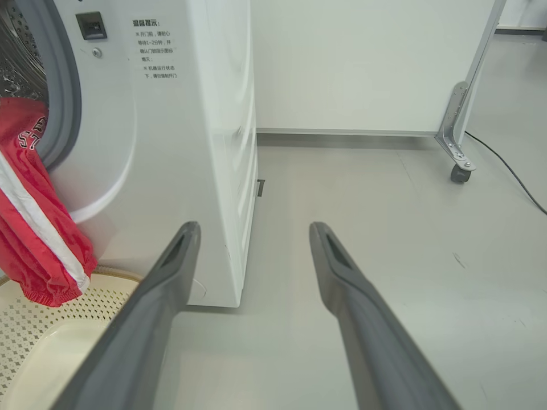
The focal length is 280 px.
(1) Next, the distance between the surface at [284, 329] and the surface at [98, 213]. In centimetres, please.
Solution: 36.6 cm.
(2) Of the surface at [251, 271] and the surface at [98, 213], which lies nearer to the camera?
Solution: The surface at [98, 213].
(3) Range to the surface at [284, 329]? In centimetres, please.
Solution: 49.8 cm.
